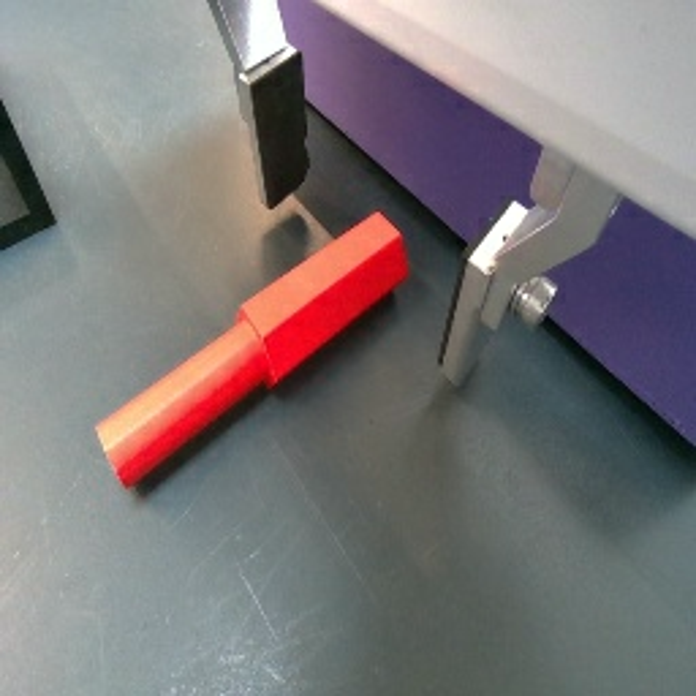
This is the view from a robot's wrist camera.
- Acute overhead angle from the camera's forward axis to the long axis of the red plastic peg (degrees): 46
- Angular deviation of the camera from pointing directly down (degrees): 38
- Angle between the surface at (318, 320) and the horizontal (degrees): 58
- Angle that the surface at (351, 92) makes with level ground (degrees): 90
